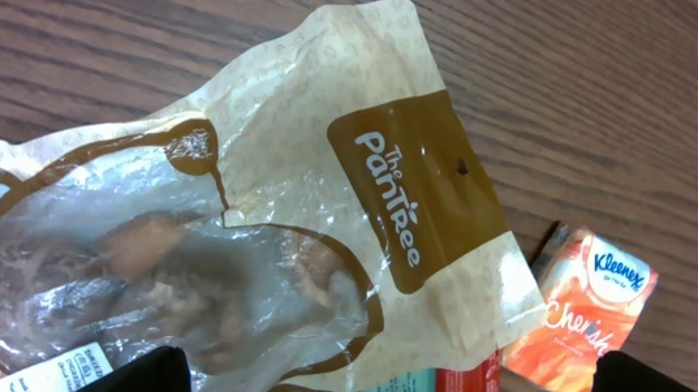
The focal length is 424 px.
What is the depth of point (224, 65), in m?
0.169
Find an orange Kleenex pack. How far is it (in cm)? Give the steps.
Pixel: (594, 307)
Edge pixels: (532, 381), (610, 243)
Apparent size = √((610 − 532)² + (381 − 243)²) = 159 px
Actual size ≈ 7.3 cm
Distance = focal length × actual size ÷ apparent size = 424 × 7.3 ÷ 159 = 19.5 cm
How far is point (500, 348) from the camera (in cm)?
18.3
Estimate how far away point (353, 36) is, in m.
0.166
